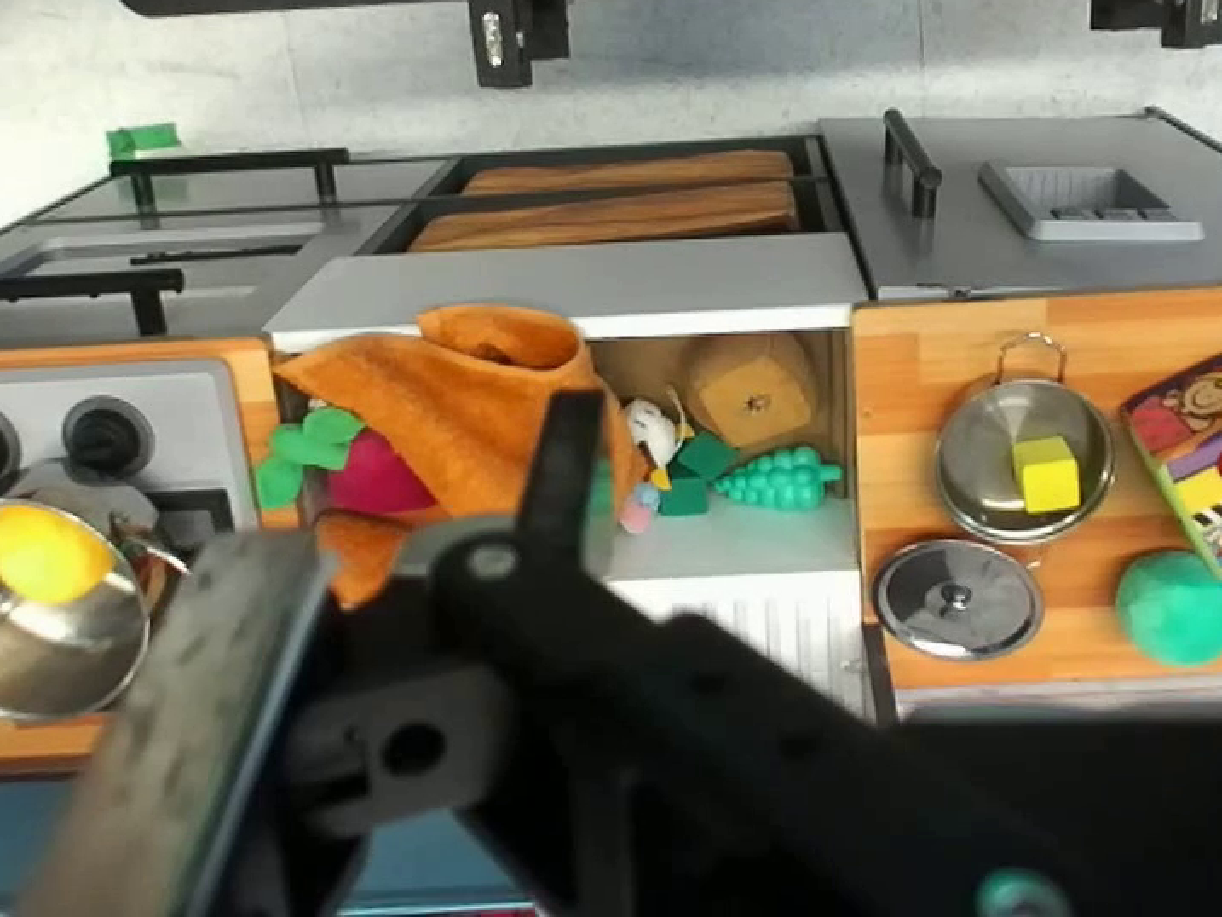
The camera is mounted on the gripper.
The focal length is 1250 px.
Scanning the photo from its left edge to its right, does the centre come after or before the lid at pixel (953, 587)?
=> before
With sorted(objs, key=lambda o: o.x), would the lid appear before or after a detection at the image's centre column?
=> after
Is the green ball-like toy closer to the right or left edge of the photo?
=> right
